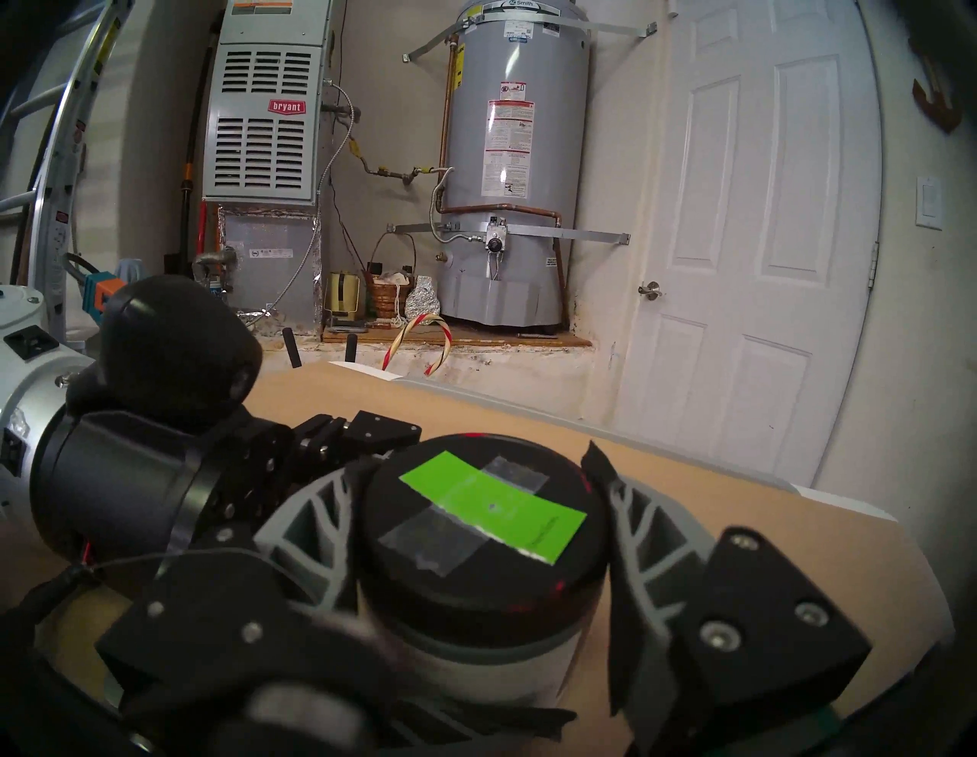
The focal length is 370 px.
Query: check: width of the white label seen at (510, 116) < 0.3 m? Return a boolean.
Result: True
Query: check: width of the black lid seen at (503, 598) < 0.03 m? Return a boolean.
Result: False
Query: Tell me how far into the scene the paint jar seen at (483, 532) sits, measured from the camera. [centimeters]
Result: 8.8
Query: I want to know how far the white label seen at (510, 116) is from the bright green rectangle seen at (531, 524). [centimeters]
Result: 167.9
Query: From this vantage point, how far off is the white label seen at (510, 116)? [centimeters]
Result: 139.3
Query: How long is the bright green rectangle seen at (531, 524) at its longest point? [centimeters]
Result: 4.8
